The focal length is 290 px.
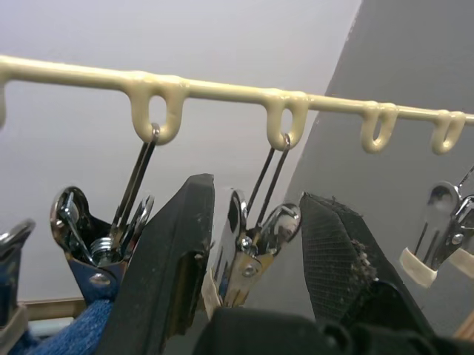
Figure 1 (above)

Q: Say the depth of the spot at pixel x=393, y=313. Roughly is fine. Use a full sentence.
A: The distance from the camera to the spot at pixel x=393, y=313 is 0.06 meters.
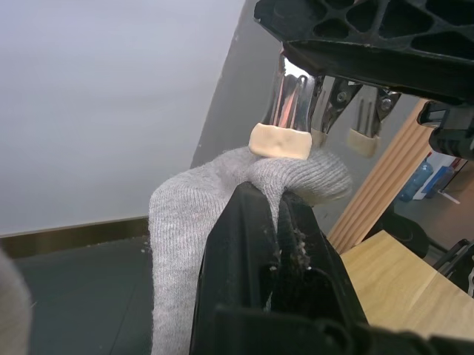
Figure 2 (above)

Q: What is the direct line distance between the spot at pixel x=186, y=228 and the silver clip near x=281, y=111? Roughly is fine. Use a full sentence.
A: A straight line from the spot at pixel x=186, y=228 to the silver clip near x=281, y=111 would be 0.05 meters long.
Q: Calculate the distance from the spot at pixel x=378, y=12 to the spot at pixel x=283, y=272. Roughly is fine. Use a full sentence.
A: The distance separating the spot at pixel x=378, y=12 and the spot at pixel x=283, y=272 is roughly 0.07 meters.
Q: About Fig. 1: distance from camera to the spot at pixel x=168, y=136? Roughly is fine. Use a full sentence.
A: Along the camera's viewing axis, the spot at pixel x=168, y=136 is 0.11 meters out.
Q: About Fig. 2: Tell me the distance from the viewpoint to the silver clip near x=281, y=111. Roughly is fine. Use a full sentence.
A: Seen from the camera, the silver clip near x=281, y=111 lies at a depth of 0.09 meters.
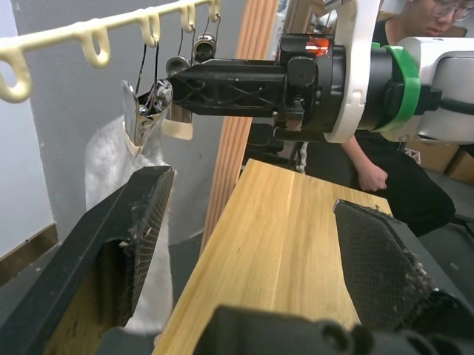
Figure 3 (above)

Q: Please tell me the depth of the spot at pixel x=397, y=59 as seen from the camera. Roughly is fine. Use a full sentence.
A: The depth of the spot at pixel x=397, y=59 is 0.16 meters.
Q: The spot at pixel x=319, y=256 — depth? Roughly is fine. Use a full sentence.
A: The camera is separated from the spot at pixel x=319, y=256 by 0.35 meters.
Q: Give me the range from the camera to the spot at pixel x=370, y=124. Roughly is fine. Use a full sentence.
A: The z-distance from the camera to the spot at pixel x=370, y=124 is 0.17 meters.
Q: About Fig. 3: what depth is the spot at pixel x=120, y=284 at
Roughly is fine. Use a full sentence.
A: The camera depth at the spot at pixel x=120, y=284 is 0.06 meters.
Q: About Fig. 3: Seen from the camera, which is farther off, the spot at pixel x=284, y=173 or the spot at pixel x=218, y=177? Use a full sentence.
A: Ranking the spot at pixel x=284, y=173 and the spot at pixel x=218, y=177 by depth, the farther comes out as the spot at pixel x=218, y=177.
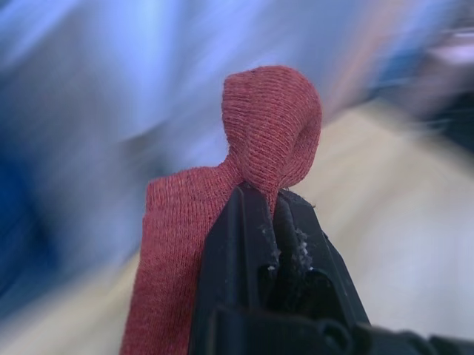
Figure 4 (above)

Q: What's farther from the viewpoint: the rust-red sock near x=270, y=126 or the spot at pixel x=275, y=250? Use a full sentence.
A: Out of the rust-red sock near x=270, y=126 and the spot at pixel x=275, y=250, the one further from the camera is the rust-red sock near x=270, y=126.
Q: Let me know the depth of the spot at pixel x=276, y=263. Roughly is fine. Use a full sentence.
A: The distance between the lens and the spot at pixel x=276, y=263 is 0.06 meters.
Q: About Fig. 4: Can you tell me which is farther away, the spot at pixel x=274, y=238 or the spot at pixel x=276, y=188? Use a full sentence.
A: Looking at the spot at pixel x=274, y=238 and the spot at pixel x=276, y=188, the one further back is the spot at pixel x=276, y=188.
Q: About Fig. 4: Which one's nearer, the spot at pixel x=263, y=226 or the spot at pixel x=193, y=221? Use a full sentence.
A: From the camera's viewpoint, the closer of the spot at pixel x=263, y=226 and the spot at pixel x=193, y=221 is the spot at pixel x=263, y=226.
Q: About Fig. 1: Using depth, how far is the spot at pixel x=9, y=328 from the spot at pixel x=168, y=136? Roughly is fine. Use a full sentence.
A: The distance separating the spot at pixel x=9, y=328 and the spot at pixel x=168, y=136 is roughly 0.10 meters.
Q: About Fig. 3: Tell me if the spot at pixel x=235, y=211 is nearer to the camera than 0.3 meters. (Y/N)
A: N.
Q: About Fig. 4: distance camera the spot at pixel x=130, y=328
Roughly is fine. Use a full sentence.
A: From the lens, the spot at pixel x=130, y=328 is about 0.08 meters away.
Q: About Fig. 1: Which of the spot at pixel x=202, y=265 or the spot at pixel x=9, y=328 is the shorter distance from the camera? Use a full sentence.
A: In the depth comparison of the spot at pixel x=202, y=265 and the spot at pixel x=9, y=328, the closer one is the spot at pixel x=202, y=265.
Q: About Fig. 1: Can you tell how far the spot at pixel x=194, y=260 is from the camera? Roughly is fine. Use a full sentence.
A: Along the camera's viewing axis, the spot at pixel x=194, y=260 is 0.06 meters out.
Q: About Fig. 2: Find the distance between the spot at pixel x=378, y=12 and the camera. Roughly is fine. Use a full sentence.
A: The estimated depth of the spot at pixel x=378, y=12 from the camera is 0.07 meters.
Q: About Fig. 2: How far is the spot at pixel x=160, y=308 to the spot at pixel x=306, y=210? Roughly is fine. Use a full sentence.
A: Taking depth into account, the spot at pixel x=160, y=308 and the spot at pixel x=306, y=210 are 0.05 meters apart.
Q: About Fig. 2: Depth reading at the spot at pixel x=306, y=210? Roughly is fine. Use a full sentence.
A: As far as I can tell, the spot at pixel x=306, y=210 is 0.08 meters from the camera.
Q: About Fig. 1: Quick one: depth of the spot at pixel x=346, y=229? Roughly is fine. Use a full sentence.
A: From where the picture was taken, the spot at pixel x=346, y=229 is about 0.07 meters away.
